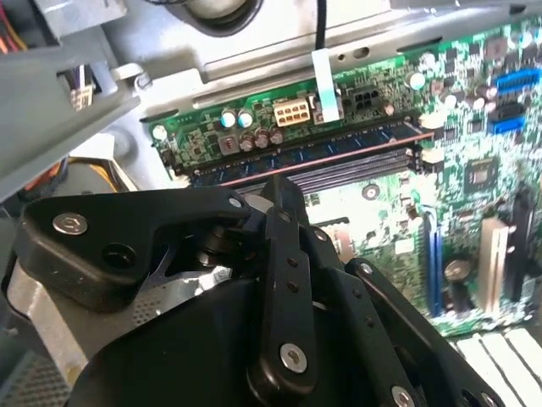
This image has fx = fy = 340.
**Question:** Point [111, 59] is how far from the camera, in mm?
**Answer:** Roughly 179 millimetres.

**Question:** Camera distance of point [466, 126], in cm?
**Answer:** The depth is 20.2 centimetres.

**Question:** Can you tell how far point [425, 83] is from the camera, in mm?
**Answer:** Point [425, 83] sits about 189 millimetres away.

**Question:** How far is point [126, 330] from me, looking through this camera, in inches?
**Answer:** 2.6 inches.

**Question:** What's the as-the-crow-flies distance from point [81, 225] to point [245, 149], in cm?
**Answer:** Somewhere around 13.0 centimetres.

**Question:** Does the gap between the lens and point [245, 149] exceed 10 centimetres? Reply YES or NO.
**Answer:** YES

